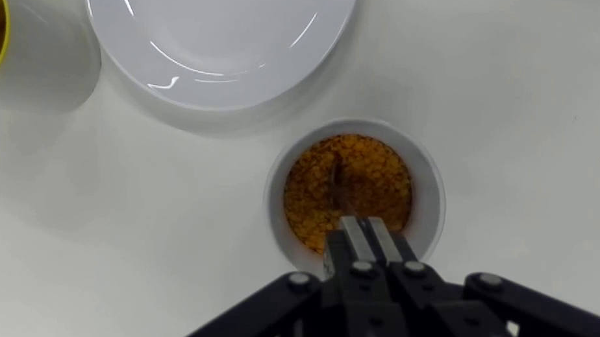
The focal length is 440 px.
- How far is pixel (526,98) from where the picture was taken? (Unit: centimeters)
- 30.7 cm
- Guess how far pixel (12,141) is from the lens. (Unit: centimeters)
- 32.7 cm
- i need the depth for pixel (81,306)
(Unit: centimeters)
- 32.8 cm
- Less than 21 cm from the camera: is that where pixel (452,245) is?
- No
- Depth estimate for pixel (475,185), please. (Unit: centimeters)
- 31.0 cm
